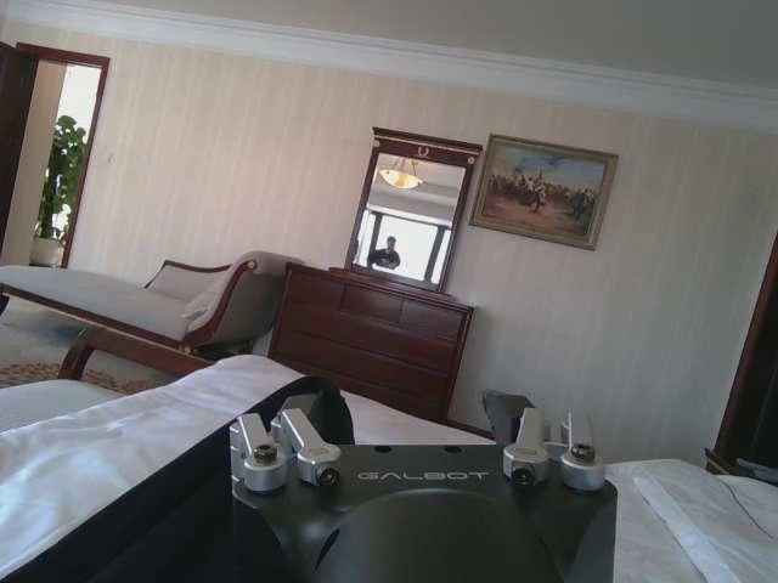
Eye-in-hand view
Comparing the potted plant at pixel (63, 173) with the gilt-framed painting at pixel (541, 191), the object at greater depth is the potted plant.
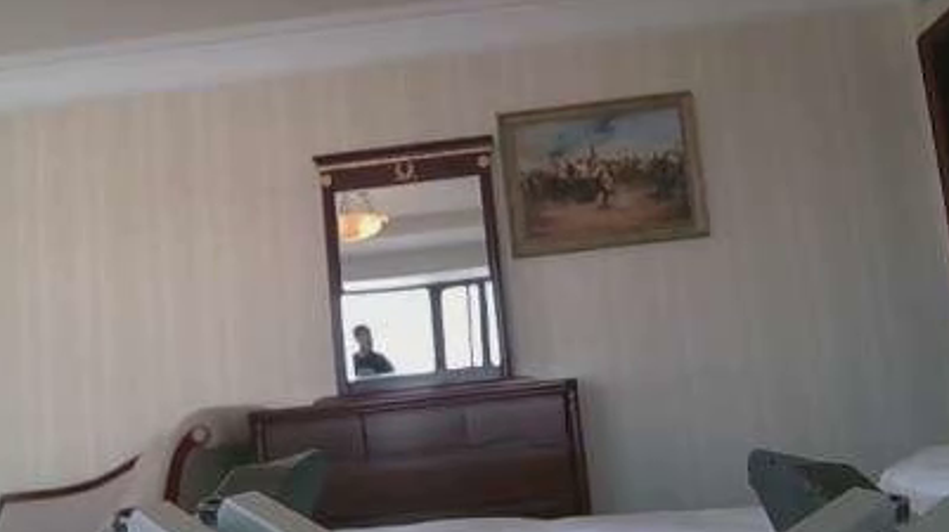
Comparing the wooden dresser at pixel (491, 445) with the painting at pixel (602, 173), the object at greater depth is the painting.
